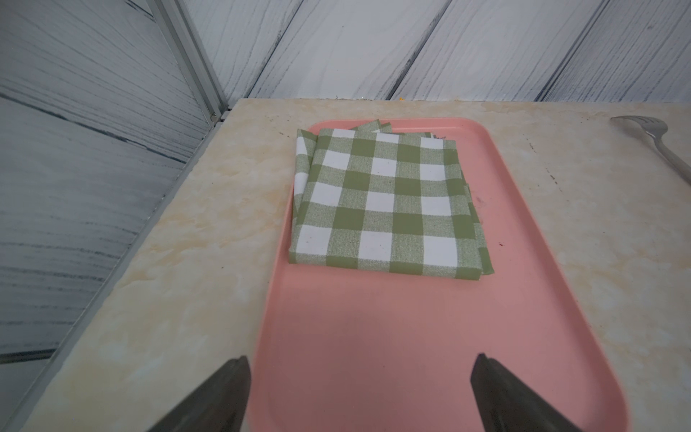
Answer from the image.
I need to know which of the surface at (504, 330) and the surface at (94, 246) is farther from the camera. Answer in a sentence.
That would be the surface at (94, 246).

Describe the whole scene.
A folded green and white checkered cloth lies toward the far end of a pink tray on a beige, stone-look surface. A metal utensil sits at the right edge, and pale panels with dark seams stand behind and to the left. Two dark, blurry gripper fingers show at the bottom.

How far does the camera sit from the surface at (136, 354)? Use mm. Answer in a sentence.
Its depth is about 167 millimetres.

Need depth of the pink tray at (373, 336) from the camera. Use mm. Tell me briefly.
167 millimetres, roughly.

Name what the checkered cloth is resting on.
A pink tray.

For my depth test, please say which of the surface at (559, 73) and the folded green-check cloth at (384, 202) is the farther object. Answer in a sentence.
The surface at (559, 73) is the farther one.

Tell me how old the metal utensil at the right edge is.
I can't tell how old the utensil is from a photo.

